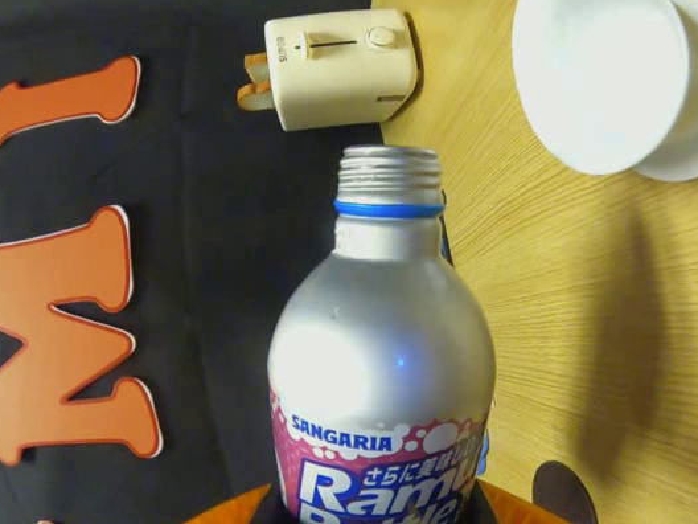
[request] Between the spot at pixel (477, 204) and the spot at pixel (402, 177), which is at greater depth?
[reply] spot at pixel (477, 204)
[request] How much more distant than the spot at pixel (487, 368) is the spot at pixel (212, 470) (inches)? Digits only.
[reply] 14.5
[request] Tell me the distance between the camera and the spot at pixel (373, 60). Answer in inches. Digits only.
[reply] 15.2
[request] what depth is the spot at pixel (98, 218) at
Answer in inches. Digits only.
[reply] 20.7
